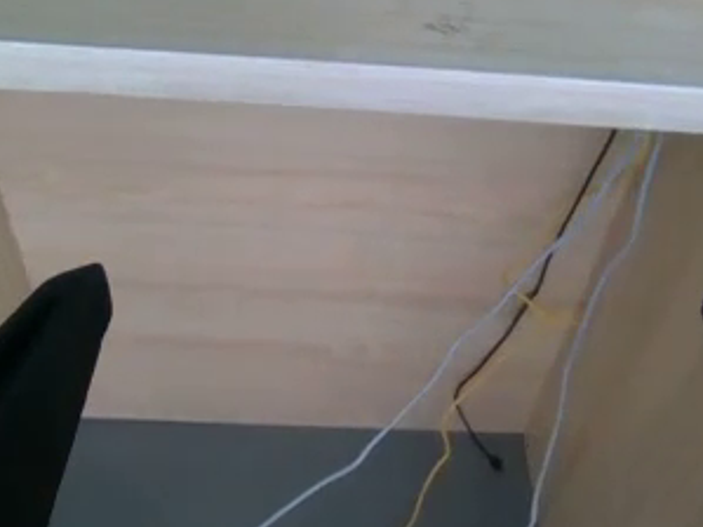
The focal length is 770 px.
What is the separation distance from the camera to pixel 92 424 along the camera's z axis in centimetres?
120.5

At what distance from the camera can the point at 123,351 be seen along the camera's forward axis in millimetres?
1119

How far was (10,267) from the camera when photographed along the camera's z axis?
3.115 ft

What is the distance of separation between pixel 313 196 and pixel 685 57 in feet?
2.121

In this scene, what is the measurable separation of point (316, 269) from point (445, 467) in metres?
0.408

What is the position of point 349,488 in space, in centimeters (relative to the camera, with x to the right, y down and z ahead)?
(-0.7, 34.4, 115.1)

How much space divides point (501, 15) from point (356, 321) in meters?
0.788

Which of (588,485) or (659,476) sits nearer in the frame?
(659,476)

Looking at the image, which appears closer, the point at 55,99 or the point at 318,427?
the point at 55,99

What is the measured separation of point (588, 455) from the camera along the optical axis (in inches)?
37.99

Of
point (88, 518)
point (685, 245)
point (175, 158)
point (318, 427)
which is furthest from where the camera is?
point (318, 427)

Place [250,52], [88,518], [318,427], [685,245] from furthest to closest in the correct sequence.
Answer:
[318,427] > [88,518] > [685,245] > [250,52]

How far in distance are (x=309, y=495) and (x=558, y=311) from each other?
0.457m

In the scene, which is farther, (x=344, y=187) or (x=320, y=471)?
(x=320, y=471)

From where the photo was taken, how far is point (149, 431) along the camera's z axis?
3.914 feet

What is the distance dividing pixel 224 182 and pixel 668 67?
67.1cm

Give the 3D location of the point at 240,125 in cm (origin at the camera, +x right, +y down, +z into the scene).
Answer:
(-12.2, -14.7, 85.5)

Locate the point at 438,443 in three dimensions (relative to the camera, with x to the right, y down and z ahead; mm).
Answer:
(134, 288, 1205)

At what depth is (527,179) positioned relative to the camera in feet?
2.948

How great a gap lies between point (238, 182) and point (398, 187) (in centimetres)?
18.5

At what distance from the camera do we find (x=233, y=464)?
1.165 meters

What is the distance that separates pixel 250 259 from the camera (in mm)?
987

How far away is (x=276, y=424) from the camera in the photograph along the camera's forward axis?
1.215m
